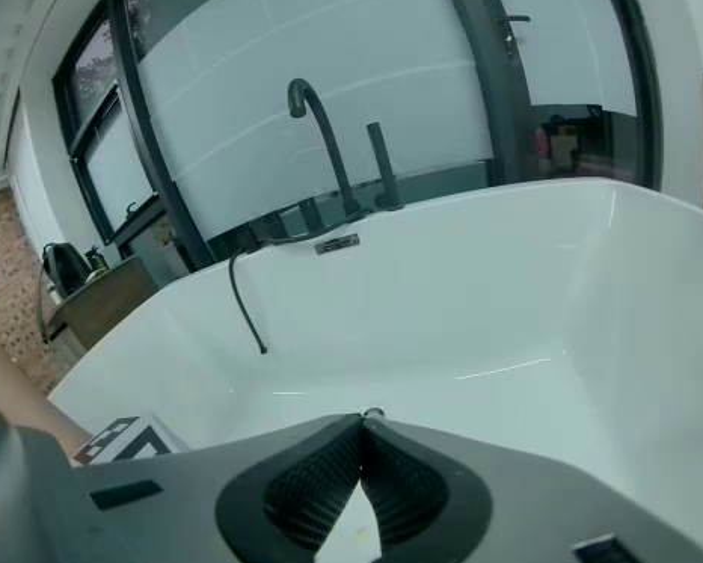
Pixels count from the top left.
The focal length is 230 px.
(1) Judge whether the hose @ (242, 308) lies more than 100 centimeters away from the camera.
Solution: No.
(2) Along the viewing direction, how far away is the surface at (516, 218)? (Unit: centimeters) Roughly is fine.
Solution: 37 centimeters.
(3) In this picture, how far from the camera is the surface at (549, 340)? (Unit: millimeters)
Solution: 411 millimeters.
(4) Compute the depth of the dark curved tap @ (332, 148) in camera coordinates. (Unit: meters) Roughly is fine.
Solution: 0.45 meters.
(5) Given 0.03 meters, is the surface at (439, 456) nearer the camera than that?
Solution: No.
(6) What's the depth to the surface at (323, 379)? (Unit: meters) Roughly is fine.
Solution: 0.60 meters.
